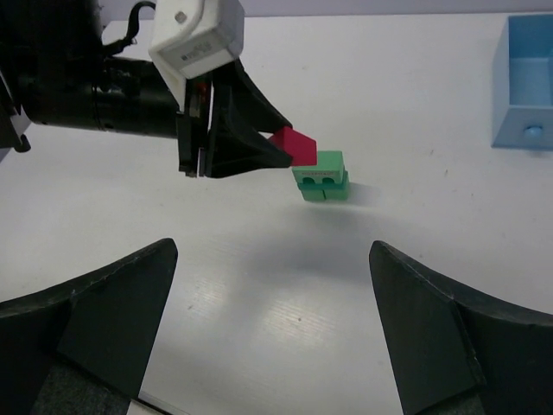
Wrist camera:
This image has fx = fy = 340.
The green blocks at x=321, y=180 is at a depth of 0.42 meters.
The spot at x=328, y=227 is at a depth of 0.45 meters.
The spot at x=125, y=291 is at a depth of 0.10 meters.
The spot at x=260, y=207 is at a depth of 0.49 meters.
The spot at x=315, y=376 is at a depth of 0.37 meters.
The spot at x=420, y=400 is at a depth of 0.09 meters.
